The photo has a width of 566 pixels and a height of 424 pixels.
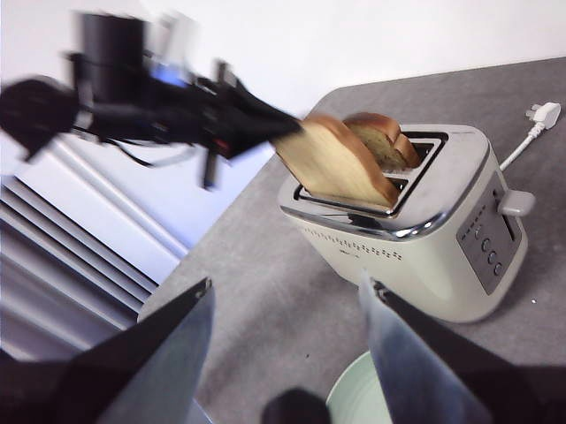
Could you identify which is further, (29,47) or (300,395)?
(29,47)

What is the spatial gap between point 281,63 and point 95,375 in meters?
1.249

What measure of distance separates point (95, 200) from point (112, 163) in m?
0.148

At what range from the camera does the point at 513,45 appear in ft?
2.370

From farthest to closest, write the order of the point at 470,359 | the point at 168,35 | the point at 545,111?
the point at 545,111
the point at 168,35
the point at 470,359

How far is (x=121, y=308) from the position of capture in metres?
1.568

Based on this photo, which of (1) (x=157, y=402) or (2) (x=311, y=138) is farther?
(2) (x=311, y=138)

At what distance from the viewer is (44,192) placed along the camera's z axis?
1355mm

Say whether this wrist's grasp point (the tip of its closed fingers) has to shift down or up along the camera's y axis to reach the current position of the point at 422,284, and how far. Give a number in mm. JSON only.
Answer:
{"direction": "down", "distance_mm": 52}

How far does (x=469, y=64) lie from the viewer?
32.08 inches

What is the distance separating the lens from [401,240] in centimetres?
37.3

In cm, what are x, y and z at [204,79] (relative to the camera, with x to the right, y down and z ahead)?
(-8.1, -12.4, 37.9)

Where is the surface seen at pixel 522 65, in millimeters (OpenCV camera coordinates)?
(420, -263, 725)

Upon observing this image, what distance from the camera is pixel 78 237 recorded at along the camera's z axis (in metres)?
1.431

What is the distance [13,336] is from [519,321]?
1.561m

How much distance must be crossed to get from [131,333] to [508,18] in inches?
31.95

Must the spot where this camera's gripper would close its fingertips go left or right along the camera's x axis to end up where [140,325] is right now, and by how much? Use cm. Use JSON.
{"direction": "left", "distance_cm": 3.5}

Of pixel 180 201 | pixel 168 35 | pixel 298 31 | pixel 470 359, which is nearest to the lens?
pixel 470 359

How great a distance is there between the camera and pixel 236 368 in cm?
62.1

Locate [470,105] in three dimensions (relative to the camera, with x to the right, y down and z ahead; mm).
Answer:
(330, -193, 735)

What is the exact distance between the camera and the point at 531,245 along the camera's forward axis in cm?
48.5

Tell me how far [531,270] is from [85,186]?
138.5 cm

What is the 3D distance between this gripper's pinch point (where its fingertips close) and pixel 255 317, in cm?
56.7

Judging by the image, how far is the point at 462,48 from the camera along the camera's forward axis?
0.795 m

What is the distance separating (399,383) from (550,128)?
2.054ft

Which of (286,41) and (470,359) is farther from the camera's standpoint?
(286,41)

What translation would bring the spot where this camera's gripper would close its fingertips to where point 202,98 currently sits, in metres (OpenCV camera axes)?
(-0.081, -0.130, 0.234)
